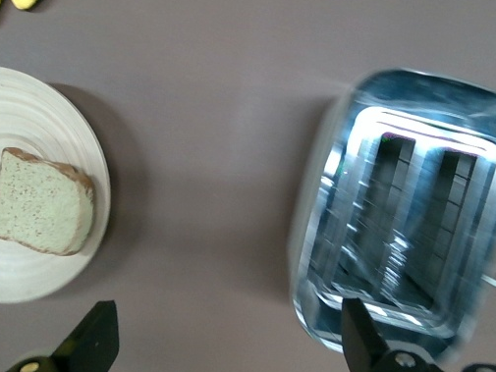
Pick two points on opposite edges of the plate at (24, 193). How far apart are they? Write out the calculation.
Actual size ≈ 28.7 cm
Opposite edges: (24, 74), (24, 300)
Size in pixels = 300 - 74 = 226 px
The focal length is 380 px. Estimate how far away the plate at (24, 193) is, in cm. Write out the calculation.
Depth = focal length * actual size / size in pixels = 380 * 28.7 / 226 = 48.3 cm
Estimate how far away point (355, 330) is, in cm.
12.6
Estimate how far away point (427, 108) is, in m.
0.304
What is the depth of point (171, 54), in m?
0.497
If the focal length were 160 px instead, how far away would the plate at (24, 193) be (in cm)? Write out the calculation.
Depth = focal length * actual size / size in pixels = 160 * 28.7 / 226 = 20.3 cm
